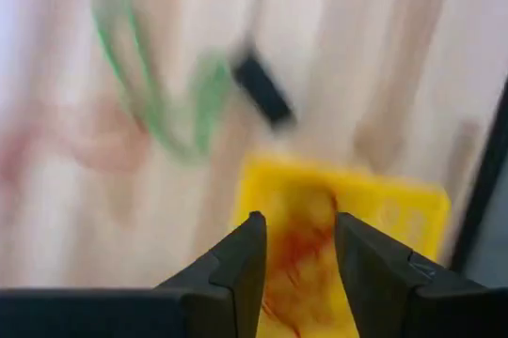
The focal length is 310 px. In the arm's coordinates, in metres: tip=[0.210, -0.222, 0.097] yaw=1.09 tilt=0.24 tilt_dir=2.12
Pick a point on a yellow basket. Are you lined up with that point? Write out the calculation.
Yellow basket: pixel (296, 192)
Spot straight below the gripper: (270, 179)
Offset right in the picture ≈ 0.019 m
Offset up in the picture ≈ -0.010 m
Picture right, in the arm's axes = (cos(yaw), sin(yaw)) = (cos(1.09), sin(1.09)) = (0.462, 0.887)
Picture up, in the arm's axes = (-sin(yaw), cos(yaw)) = (-0.887, 0.462)
Move = offset right × picture right + offset up × picture up = 0.019 × (0.462, 0.887) + (-0.010) × (-0.887, 0.462) = (0.018, 0.012) m
Goal = tip + move = (0.210, -0.222) + (0.018, 0.012) = (0.228, -0.210) m
Distance to move = √(0.018² + 0.012²) = 0.022 m
Lined up (within 0.02 m)? 0.022 ≥ 0.02, so no
